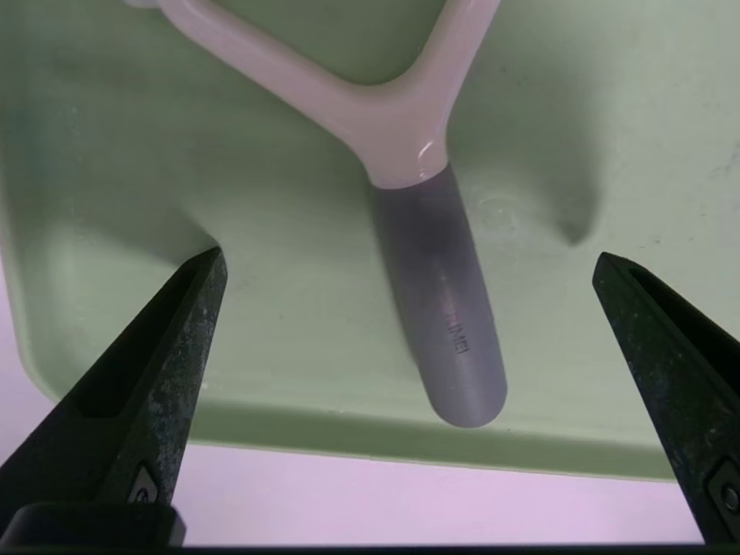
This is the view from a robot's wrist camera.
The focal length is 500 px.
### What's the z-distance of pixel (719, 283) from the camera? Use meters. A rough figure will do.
0.15 m

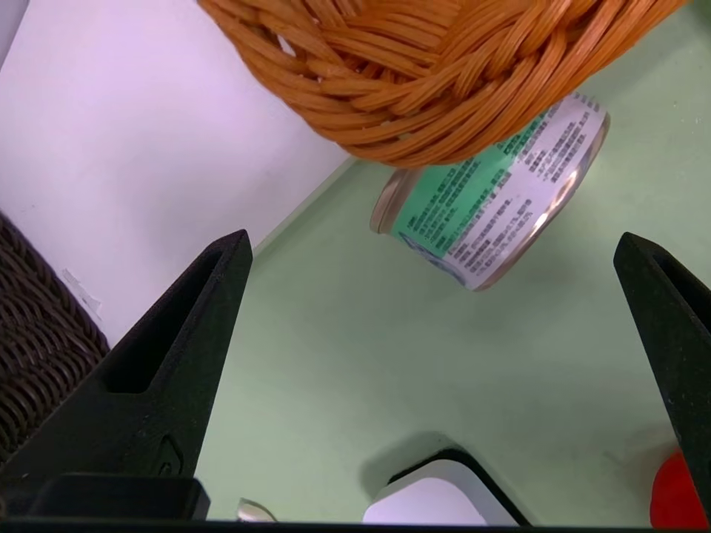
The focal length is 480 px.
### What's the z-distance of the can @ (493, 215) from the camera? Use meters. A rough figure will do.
0.11 m

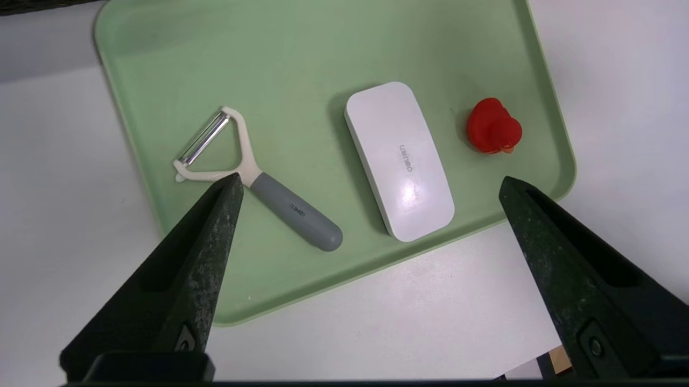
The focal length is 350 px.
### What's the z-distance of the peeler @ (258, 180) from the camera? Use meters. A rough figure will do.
0.27 m

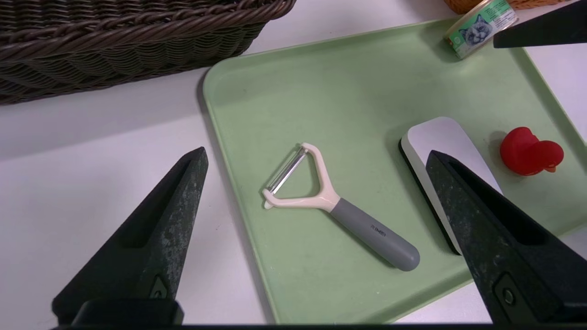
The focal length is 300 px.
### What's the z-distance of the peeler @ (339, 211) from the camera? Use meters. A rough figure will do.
0.25 m

